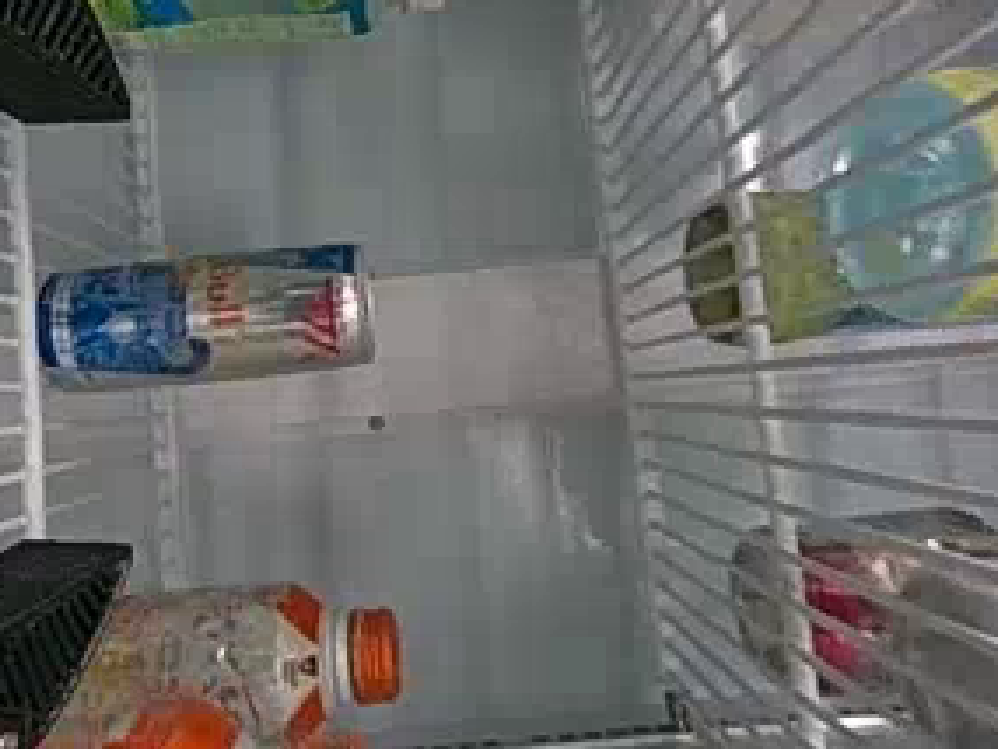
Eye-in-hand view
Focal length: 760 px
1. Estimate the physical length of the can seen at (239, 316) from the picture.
roughly 0.131 meters
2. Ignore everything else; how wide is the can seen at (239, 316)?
roughly 0.050 meters
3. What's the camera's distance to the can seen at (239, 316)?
roughly 0.298 meters
